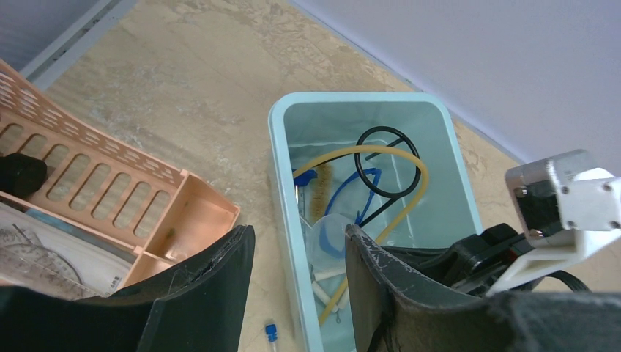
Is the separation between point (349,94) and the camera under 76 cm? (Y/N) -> Y
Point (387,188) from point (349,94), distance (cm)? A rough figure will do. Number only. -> 18
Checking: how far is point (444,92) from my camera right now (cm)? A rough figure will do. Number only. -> 56
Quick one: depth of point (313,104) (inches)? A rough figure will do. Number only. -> 12
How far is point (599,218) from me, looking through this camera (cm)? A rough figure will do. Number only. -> 13
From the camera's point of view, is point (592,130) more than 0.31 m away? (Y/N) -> Y
